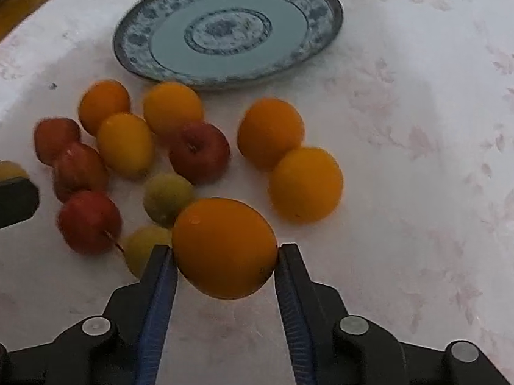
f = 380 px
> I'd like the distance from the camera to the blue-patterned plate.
28.2 cm
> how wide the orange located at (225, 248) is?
3.4 cm
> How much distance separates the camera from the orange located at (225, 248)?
10.7 cm
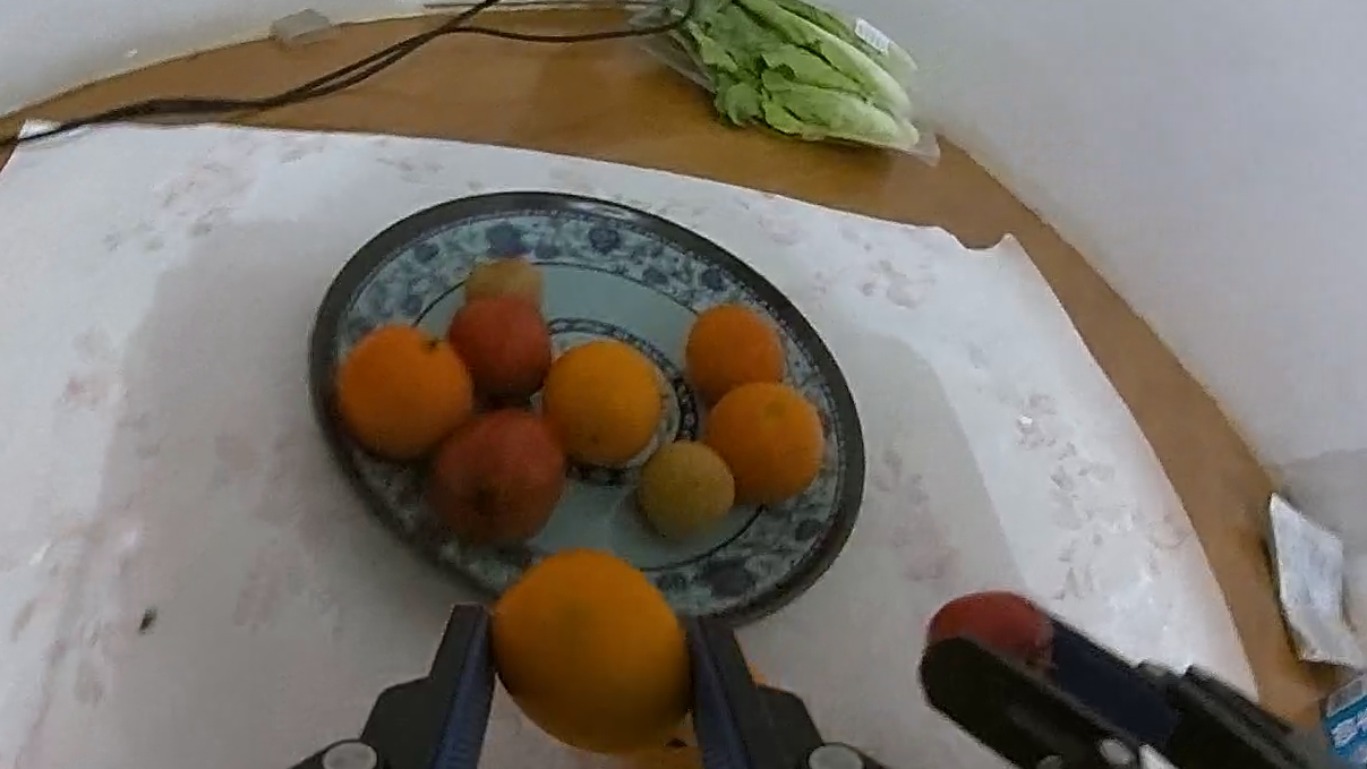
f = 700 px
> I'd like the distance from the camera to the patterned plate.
25.8 cm
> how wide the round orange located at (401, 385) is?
3.3 cm
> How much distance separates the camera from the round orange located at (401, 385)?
16.5 cm
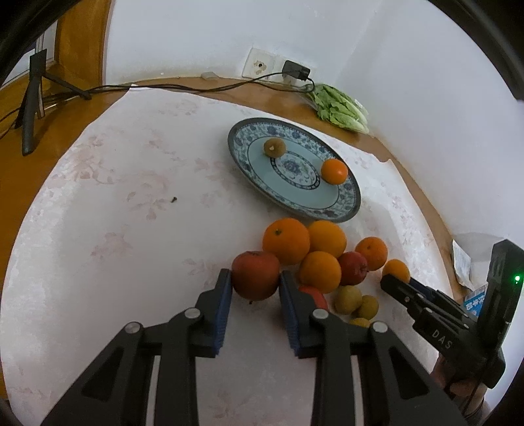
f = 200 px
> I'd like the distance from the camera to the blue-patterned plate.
21.5 cm
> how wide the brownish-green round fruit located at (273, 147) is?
2.5 cm
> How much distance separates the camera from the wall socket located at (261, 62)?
39.4 cm
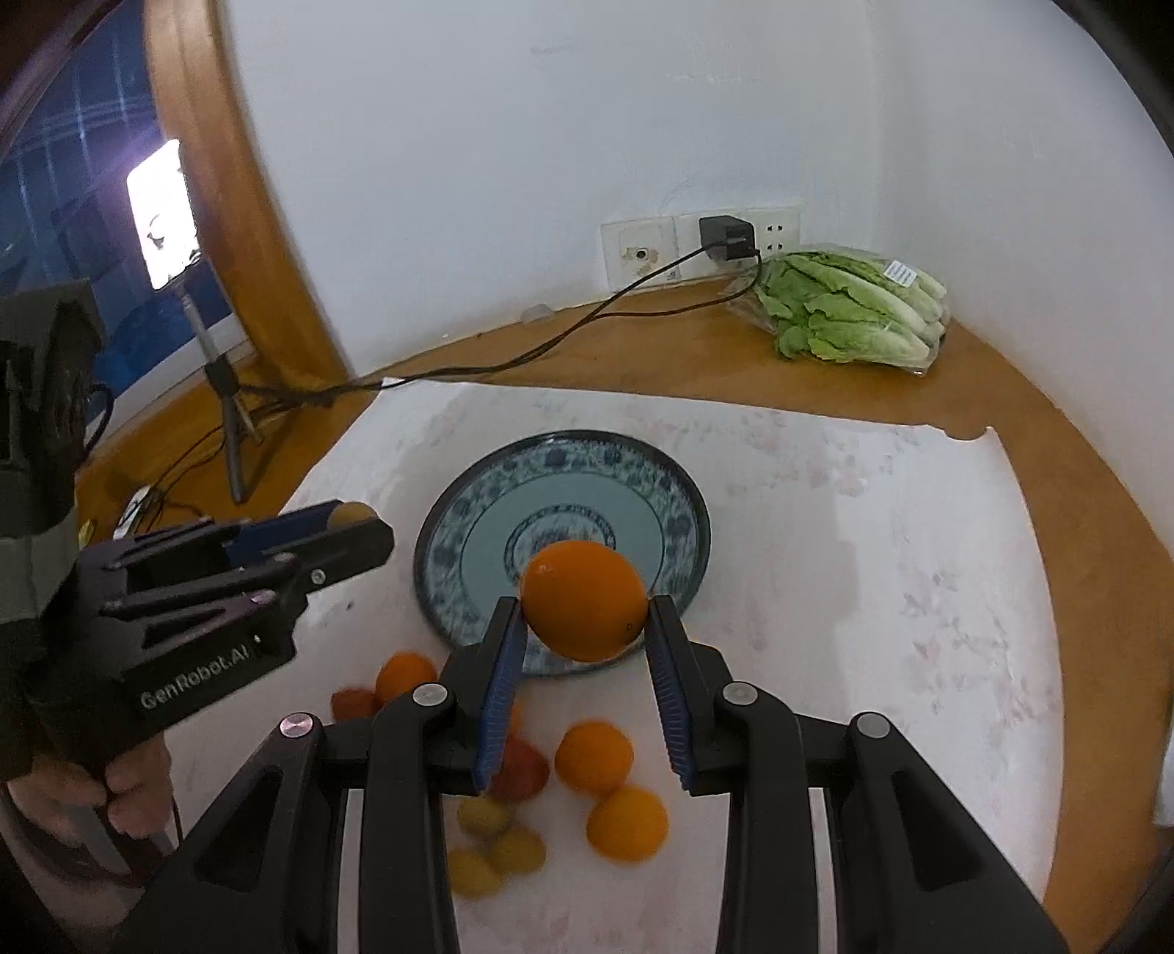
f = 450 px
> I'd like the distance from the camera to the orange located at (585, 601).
10.4 cm
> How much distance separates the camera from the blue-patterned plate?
30.1 cm
